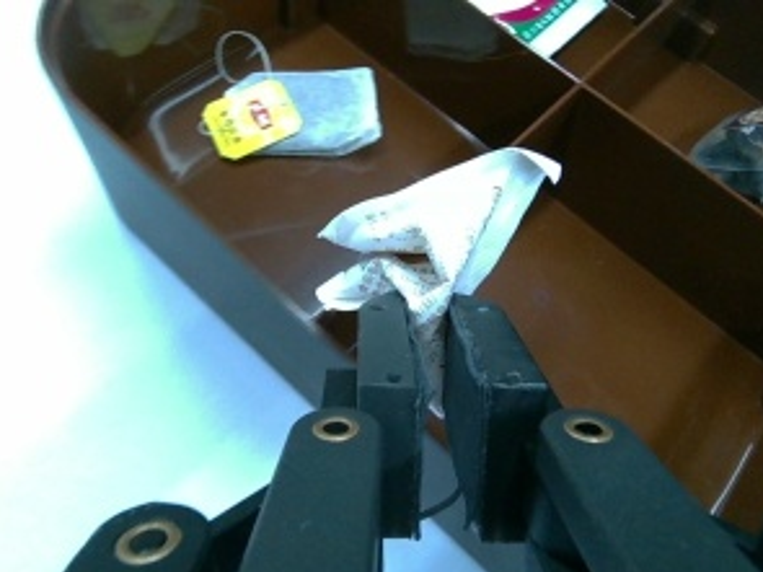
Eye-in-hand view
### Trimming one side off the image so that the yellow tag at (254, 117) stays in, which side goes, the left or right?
Right.

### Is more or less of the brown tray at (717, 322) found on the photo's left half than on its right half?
Less.

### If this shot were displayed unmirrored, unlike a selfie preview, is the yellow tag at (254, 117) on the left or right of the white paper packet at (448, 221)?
Left.

